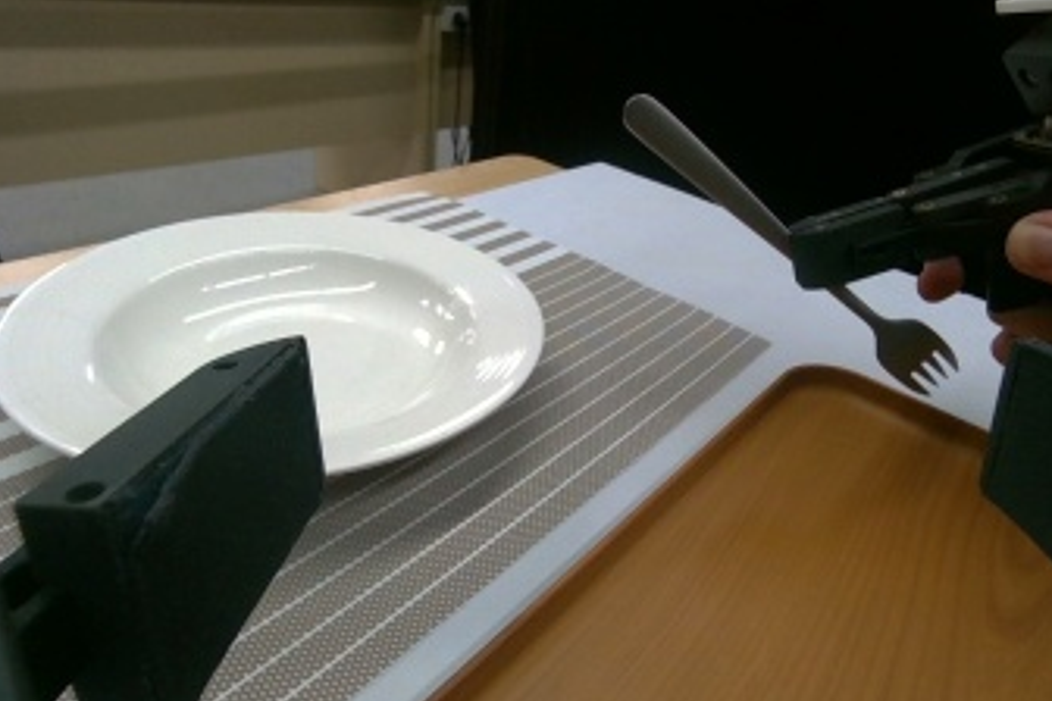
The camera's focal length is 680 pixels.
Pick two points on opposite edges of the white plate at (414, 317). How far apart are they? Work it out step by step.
True size ≈ 20.5 cm
Edges: (3, 319), (537, 356)
Size in pixels = sqrt((537 - 3)^2 + (356 - 319)^2) = 535 px
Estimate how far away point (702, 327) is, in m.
0.409
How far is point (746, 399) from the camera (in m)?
0.348
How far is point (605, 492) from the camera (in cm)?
27.6
